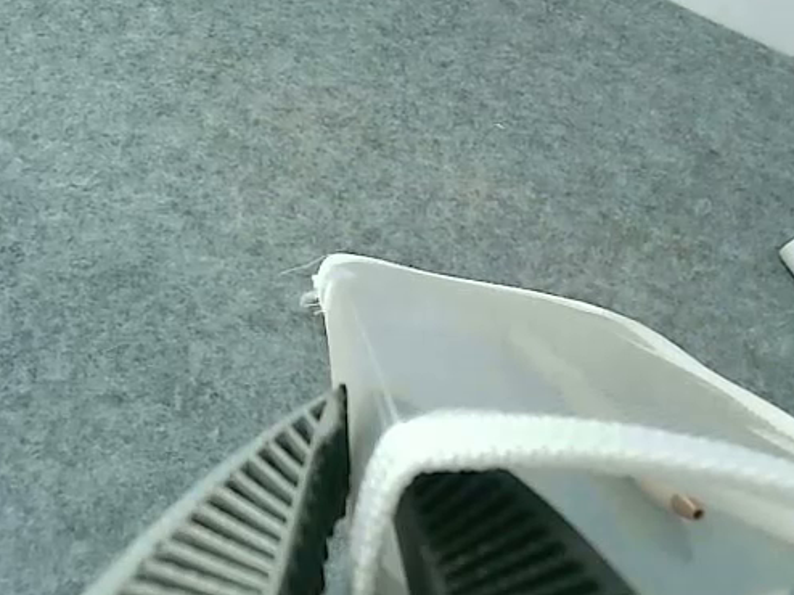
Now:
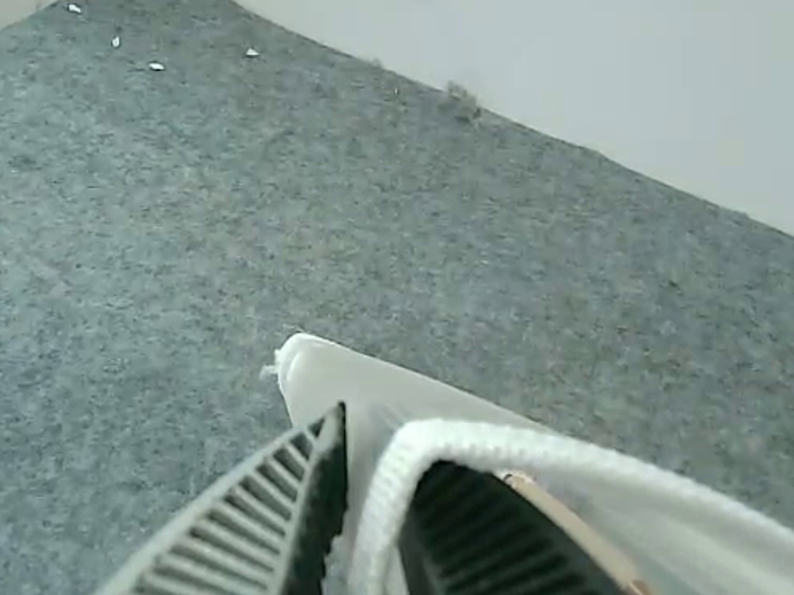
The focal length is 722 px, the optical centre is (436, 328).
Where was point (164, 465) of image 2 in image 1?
[147, 374]
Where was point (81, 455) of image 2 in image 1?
[55, 365]
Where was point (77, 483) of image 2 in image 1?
[54, 396]
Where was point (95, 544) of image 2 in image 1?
[78, 463]
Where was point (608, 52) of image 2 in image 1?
out of view
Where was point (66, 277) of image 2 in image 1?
[22, 152]
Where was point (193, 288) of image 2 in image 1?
[168, 163]
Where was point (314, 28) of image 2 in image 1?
out of view
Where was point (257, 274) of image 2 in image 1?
[240, 144]
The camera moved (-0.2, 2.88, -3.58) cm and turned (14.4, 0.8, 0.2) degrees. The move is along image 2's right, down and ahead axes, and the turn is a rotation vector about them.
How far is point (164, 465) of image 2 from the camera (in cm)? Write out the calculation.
Same point in image 1: (147, 374)
Lens distortion: small
Without the rotation = (147, 374) rotated by (-14.4, -0.8, -0.2) degrees = (121, 565)
Disparity in y = 565 - 465 = 100 px
Pixels from centre = 565 - 328 = 237 px
Depth = (focal length · move down - pixels from centre · move ahead) / disparity = (722 · 2.88 - 237 · (-3.58)) / 100 = (2079.36 - (-848.46)) / 100 = 2927.82 / 100 = 29.3 cm
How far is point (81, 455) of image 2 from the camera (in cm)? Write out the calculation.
Same point in image 1: (55, 365)
Lens distortion: small
Without the rotation = (55, 365) rotated by (-14.4, -0.8, -0.2) degrees = (24, 556)
Disparity in y = 556 - 455 = 101 px
Pixels from centre = 556 - 328 = 228 px
Depth = (focal length · move down - pixels from centre · move ahead) / disparity = (722 · 2.88 - 228 · (-3.58)) / 101 = (2079.36 - (-816.24)) / 101 = 2895.6 / 101 = 28.7 cm
